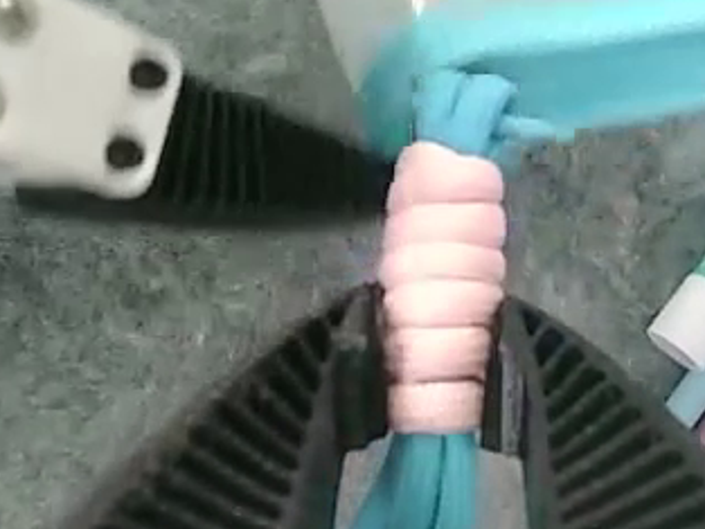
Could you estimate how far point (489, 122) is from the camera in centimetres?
14.8

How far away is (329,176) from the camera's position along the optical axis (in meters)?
0.180

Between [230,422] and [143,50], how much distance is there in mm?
64

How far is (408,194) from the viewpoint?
0.144 meters

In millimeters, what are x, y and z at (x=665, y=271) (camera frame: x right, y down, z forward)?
(94, 3, 299)

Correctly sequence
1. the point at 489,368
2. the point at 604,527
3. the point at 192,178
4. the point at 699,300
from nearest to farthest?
the point at 604,527, the point at 489,368, the point at 192,178, the point at 699,300

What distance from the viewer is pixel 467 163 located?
0.143 meters

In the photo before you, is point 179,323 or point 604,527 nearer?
point 604,527

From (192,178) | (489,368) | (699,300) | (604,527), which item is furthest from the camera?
(699,300)

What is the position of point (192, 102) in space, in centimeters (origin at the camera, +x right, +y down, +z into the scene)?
(-2.5, -2.5, 16.1)

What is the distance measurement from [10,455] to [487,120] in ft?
0.623

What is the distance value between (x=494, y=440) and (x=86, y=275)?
18.4 cm

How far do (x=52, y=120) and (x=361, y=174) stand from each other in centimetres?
6.1

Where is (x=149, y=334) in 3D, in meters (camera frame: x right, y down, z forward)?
(-0.054, 0.018, 0.289)

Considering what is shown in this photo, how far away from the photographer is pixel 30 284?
288 mm

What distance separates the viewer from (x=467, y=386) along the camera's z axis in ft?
0.439

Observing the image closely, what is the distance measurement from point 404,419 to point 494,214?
32mm

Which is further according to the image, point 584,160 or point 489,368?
point 584,160

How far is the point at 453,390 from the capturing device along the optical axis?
13.3 cm

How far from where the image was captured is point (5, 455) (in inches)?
11.33

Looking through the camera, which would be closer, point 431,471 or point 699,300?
point 431,471

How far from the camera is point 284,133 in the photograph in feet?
0.571
